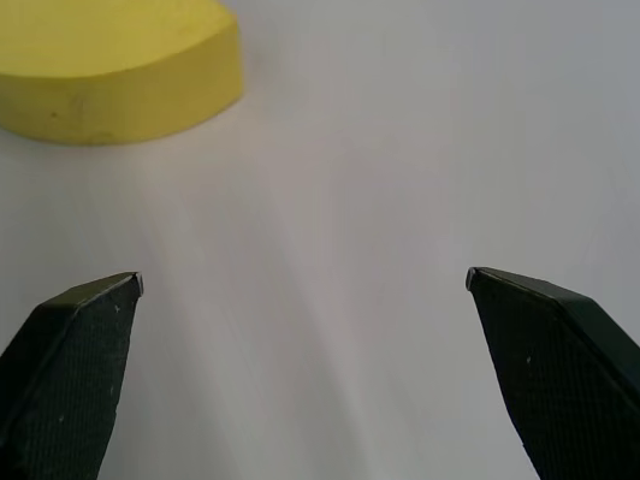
measured depth of the point at (266, 113): 20.9 centimetres
real distance the point at (12, 31) to the yellow block at (78, 65): 3.1 centimetres
depth of the yellow block at (78, 65): 16.5 centimetres
range the point at (309, 301) to the point at (283, 479): 5.9 centimetres
